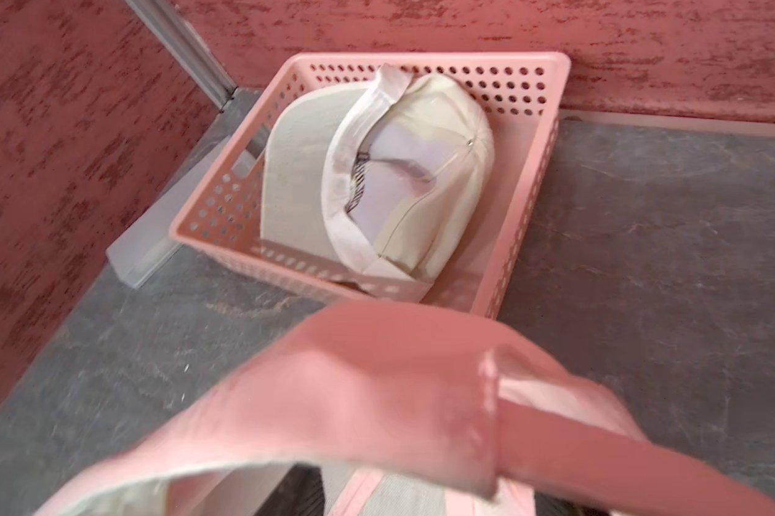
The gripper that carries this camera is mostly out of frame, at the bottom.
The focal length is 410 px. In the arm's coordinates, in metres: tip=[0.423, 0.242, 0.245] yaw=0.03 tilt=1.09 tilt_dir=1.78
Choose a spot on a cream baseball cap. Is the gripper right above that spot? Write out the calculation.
Cream baseball cap: at (379, 150)
Where the gripper would land: (426, 485)
Gap right in the picture ≈ -0.110 m
Gap up in the picture ≈ 0.307 m
Picture right, in the arm's axes = (cos(yaw), sin(yaw)) = (cos(0.03), sin(0.03)) = (1.000, 0.030)
Picture up, in the arm's axes = (-sin(yaw), cos(yaw)) = (-0.030, 1.000)
Move = gap right · picture right + gap up · picture up = -0.110 · (1.000, 0.030) + 0.307 · (-0.030, 1.000) = (-0.119, 0.304) m
Goal = tip + move = (0.423, 0.242) + (-0.119, 0.304) = (0.304, 0.546) m
Distance to move = √((-0.119)² + 0.304²) = 0.326 m
Lined up (within 0.02 m)? 0.326 ≥ 0.02, so no
